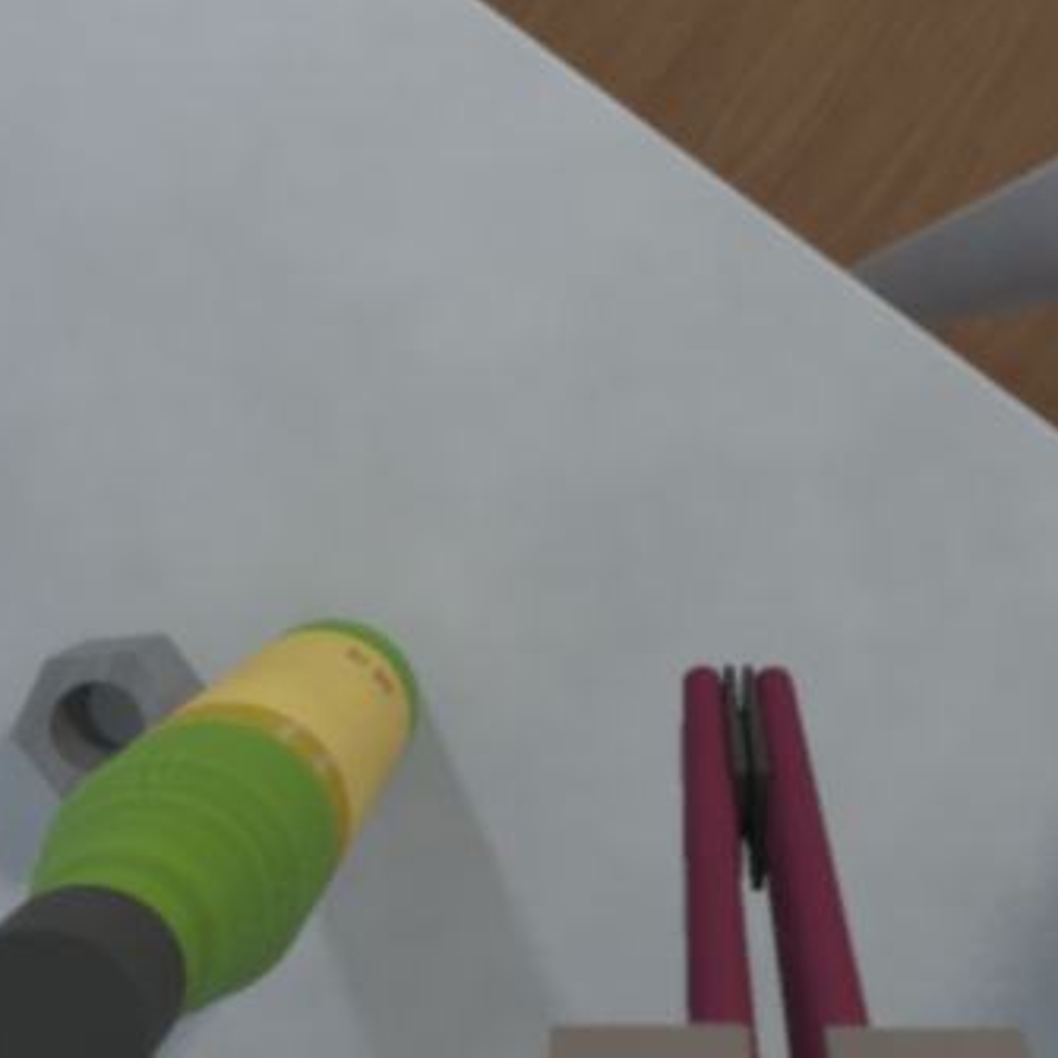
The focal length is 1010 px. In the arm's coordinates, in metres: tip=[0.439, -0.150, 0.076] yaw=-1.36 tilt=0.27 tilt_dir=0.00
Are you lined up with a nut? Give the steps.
Nut: at (67, 715)
Going straight down, the gripper lands at: (667, 546)
Error right in the picture: about -0.162 m
Error up in the picture: about -0.045 m
Picture right, in the arm's axes = (cos(yaw), sin(yaw)) = (cos(-1.36), sin(-1.36)) = (0.209, -0.978)
Picture up, in the arm's axes = (-sin(yaw), cos(yaw)) = (0.978, 0.209)
Move = error right * picture right + error up * picture up = -0.162 * (0.209, -0.978) + (-0.045) * (0.978, 0.209) = (-0.078, 0.149) m
New position = tip + move = (0.439, -0.150) + (-0.078, 0.149) = (0.361, -0.001) m
Distance to move = sqrt((-0.078)^2 + 0.149^2) = 0.168 m
Lined up (within 0.02 m)? 0.168 >= 0.02, so no
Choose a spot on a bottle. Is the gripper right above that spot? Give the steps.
Bottle: at (187, 857)
Going straight down, the gripper lands at: (667, 546)
Error right in the picture: about -0.085 m
Error up in the picture: about -0.032 m
Picture right, in the arm's axes = (cos(yaw), sin(yaw)) = (cos(-1.36), sin(-1.36)) = (0.209, -0.978)
Picture up, in the arm's axes = (-sin(yaw), cos(yaw)) = (0.978, 0.209)
Move = error right * picture right + error up * picture up = -0.085 * (0.209, -0.978) + (-0.032) * (0.978, 0.209) = (-0.049, 0.076) m
New position = tip + move = (0.439, -0.150) + (-0.049, 0.076) = (0.390, -0.074) m
Distance to move = sqrt((-0.049)^2 + 0.076^2) = 0.090 m
Lined up (within 0.02 m)? 0.090 >= 0.02, so no
